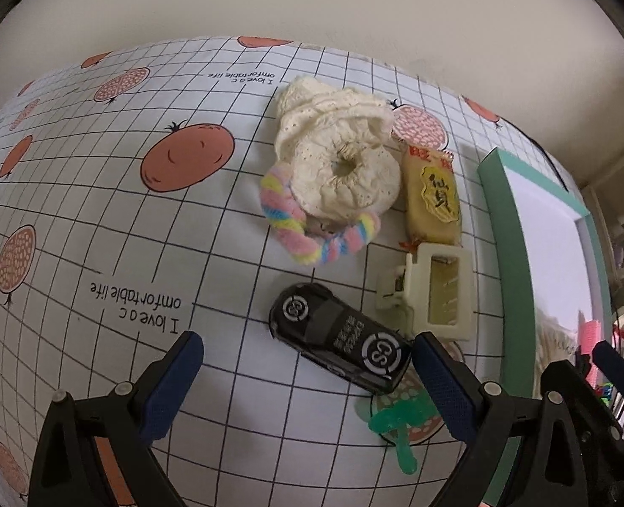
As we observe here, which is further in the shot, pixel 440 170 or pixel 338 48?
pixel 338 48

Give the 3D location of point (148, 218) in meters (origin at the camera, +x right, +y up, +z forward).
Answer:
(-0.100, 0.022, 0.136)

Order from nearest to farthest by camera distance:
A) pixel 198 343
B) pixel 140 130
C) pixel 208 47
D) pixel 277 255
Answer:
1. pixel 198 343
2. pixel 277 255
3. pixel 140 130
4. pixel 208 47

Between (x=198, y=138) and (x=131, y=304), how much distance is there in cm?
12.2

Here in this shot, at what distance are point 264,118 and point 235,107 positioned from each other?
29mm

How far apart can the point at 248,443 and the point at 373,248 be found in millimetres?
128

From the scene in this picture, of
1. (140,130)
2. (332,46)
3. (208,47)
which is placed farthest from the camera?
(332,46)

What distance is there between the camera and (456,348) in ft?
0.444

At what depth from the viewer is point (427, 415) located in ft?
0.367

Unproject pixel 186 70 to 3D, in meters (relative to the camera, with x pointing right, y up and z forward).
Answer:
(-0.128, 0.191, 0.197)

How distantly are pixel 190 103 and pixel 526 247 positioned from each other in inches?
11.15

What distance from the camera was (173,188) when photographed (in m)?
0.146

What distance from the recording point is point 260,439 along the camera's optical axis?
0.104 m

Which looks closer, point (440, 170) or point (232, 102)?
point (440, 170)

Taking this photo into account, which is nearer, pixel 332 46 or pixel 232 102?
pixel 232 102

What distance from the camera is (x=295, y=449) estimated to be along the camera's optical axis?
0.104 metres

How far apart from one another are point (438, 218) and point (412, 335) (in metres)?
0.067

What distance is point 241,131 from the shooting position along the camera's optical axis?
0.170 meters

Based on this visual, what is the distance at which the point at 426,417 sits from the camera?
0.365 feet

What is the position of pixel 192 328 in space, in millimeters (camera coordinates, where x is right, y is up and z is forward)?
(-61, -38, 119)

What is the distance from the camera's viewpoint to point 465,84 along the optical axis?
26.9 cm

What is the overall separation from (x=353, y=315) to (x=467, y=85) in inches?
14.90

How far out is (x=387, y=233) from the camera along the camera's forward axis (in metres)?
0.156
